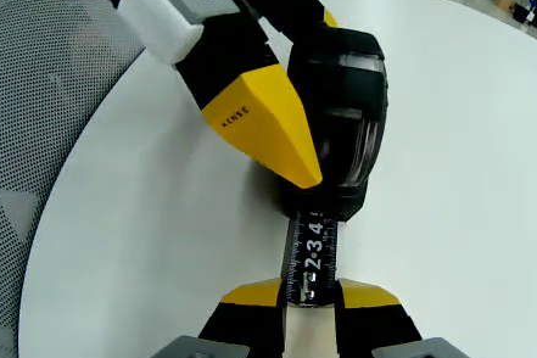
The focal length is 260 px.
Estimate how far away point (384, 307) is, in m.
0.08
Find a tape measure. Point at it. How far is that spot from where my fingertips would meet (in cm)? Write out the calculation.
Where the fingertips would meet: at (310, 277), depth ≈ 12.5 cm
Tape measure: at (311, 246), depth ≈ 11.7 cm
Ahead = object depth − fingertip depth = 11.7 − 12.5 = -0.8 cm
Right of the fingertips ≈ 0.0 cm
Down from the fingertips ≈ -2.1 cm
Total distance = √(ahead² + right² + down²) = √((-0.8)² + 0.0² + (-2.1)²) = 2.2 cm
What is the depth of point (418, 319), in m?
0.11
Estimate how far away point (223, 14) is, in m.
0.07
